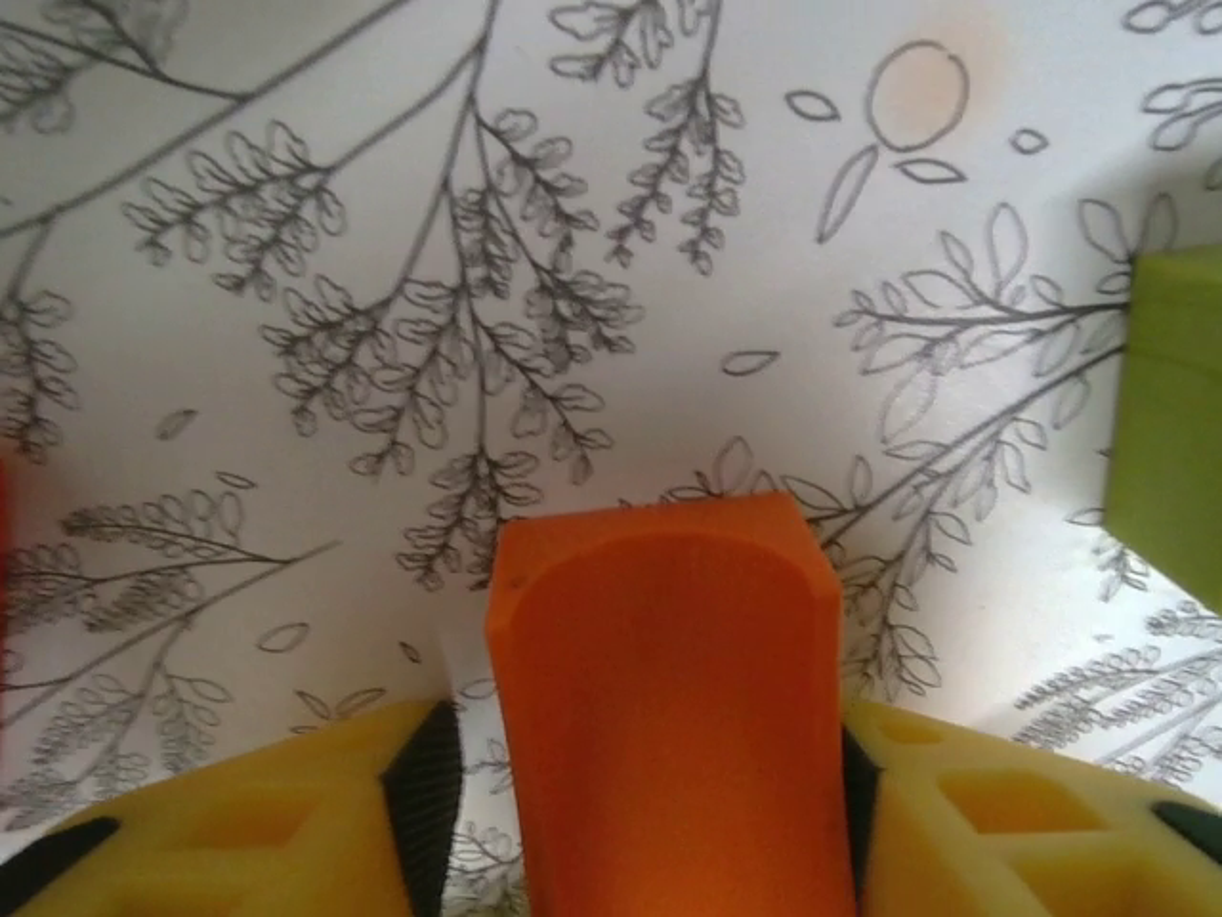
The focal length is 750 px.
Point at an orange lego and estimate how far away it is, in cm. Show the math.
Location: (663, 639)
Opposite edges: (504, 719), (838, 704)
Size in pixels = sqrt((838 - 504)^2 + (719 - 704)^2) = 334 px
True size: about 3.1 cm
Depth = focal length * true size / size in pixels = 750 * 3.1 / 334 = 7.0 cm
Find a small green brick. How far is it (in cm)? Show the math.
Location: (1165, 482)
Opposite edges: (1163, 255), (1163, 572)
Size in pixels = 572 - 255 = 317 px
True size: about 3.2 cm
Depth = focal length * true size / size in pixels = 750 * 3.2 / 317 = 7.6 cm
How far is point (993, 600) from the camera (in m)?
0.089
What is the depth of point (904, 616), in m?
0.089
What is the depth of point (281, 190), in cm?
6.7
